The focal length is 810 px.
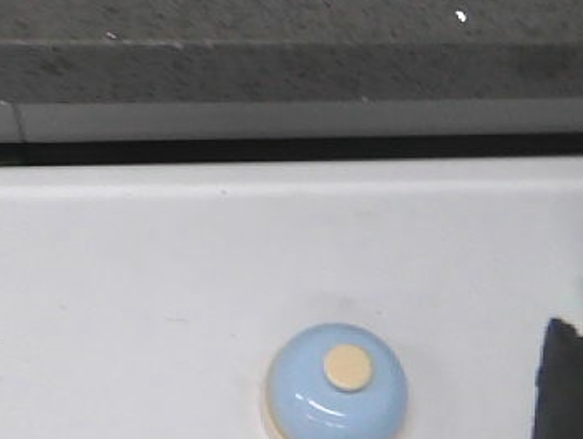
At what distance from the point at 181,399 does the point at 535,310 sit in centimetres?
17.6

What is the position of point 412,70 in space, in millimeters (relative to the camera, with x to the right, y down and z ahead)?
(55, -68, 376)

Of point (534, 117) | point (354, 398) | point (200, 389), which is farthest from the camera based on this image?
point (534, 117)

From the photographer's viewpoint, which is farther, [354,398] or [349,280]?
[349,280]

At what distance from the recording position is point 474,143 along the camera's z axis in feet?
1.506

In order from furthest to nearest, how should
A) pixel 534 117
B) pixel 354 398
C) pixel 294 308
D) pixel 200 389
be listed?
1. pixel 534 117
2. pixel 294 308
3. pixel 200 389
4. pixel 354 398

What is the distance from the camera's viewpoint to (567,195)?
1.456ft

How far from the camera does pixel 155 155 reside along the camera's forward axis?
0.434m

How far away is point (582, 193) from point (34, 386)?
0.967 feet

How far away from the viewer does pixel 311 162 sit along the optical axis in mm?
444

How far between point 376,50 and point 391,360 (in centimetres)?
13.4

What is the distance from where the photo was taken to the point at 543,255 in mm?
424

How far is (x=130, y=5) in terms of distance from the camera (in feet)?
1.177

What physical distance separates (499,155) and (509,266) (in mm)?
72

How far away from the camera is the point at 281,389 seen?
344mm

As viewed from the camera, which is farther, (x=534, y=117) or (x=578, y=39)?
(x=534, y=117)

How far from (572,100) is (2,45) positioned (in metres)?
0.272

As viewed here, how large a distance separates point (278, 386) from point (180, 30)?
15.9cm

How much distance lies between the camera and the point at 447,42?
0.363 m

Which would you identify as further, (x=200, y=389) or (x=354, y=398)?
(x=200, y=389)

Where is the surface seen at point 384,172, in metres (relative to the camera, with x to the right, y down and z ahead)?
(0.050, -0.026, 0.444)

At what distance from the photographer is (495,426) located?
373 millimetres

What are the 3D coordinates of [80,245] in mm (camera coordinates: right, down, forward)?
(-105, 13, 400)
